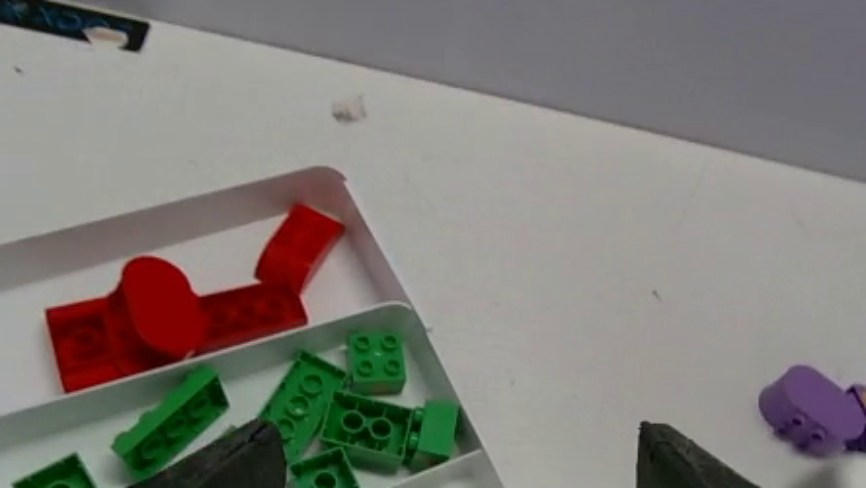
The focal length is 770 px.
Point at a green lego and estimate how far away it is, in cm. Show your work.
Pixel: (197, 403)
Edges: (126, 464), (220, 382)
Size in the image = √((220 - 126)² + (464 - 382)²) = 125 px
Actual size ≈ 6.3 cm
Depth = focal length × actual size / size in the image = 770 × 6.3 / 125 = 38.8 cm
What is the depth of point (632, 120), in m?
0.64
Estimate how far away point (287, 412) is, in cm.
43.1
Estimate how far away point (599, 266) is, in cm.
56.2
